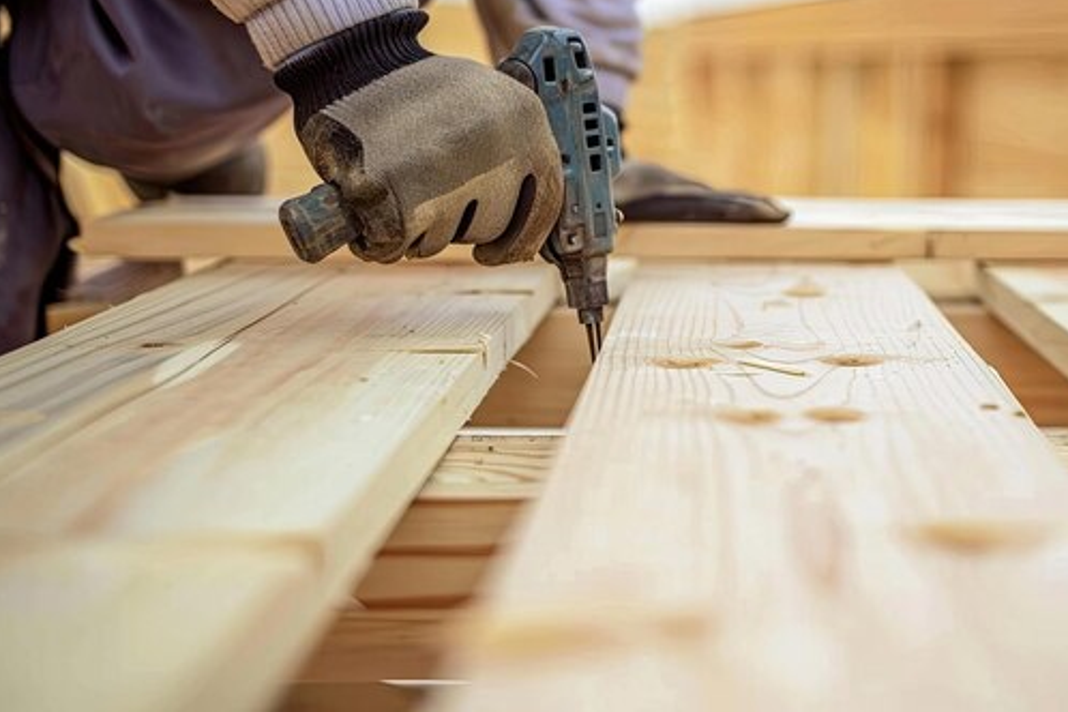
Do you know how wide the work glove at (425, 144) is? 11.6 cm
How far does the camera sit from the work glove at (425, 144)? 93.1 cm
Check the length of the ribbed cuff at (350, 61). 8.4 cm
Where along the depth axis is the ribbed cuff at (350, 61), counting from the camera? 97.2 cm
